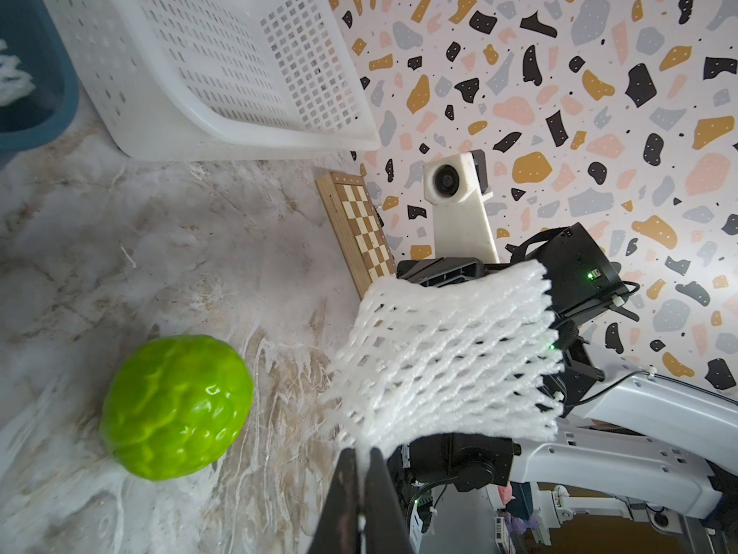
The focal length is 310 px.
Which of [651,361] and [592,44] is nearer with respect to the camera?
[592,44]

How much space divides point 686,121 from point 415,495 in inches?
26.89

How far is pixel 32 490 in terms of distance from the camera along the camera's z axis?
0.462 ft

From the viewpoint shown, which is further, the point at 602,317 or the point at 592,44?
the point at 602,317

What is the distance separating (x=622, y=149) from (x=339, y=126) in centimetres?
48.6

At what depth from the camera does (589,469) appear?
352 millimetres

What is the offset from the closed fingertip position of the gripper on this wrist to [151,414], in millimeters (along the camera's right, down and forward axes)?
(-104, 8, 53)

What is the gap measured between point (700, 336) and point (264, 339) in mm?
747

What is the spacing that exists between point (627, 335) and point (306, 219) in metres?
0.635

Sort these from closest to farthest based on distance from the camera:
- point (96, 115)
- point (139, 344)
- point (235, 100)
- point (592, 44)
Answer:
point (139, 344) → point (96, 115) → point (235, 100) → point (592, 44)

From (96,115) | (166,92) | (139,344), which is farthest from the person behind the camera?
(96,115)

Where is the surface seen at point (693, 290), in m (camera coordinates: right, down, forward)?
(0.572, 0.022, 0.552)

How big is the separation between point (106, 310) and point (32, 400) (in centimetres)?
5.5

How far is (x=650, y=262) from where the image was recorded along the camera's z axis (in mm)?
565

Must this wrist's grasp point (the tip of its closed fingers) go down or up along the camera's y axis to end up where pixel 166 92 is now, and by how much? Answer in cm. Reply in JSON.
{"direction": "up", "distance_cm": 13.9}

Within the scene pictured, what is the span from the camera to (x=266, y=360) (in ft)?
0.938

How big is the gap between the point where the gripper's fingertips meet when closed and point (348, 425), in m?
0.012

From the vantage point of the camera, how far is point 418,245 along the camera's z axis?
687 millimetres

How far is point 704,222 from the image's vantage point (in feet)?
1.738

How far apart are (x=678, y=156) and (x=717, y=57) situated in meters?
0.130

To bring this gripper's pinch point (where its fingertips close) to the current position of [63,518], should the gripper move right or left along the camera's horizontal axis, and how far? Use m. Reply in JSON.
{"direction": "left", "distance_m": 0.149}

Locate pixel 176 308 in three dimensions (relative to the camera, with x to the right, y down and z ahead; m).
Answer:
(-0.143, 0.022, 0.228)

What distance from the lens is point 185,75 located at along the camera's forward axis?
0.984ft

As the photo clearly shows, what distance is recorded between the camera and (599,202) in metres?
0.570

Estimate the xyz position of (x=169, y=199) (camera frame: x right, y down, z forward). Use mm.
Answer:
(-161, -58, 251)

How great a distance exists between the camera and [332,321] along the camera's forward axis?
394mm

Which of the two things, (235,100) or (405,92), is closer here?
(235,100)
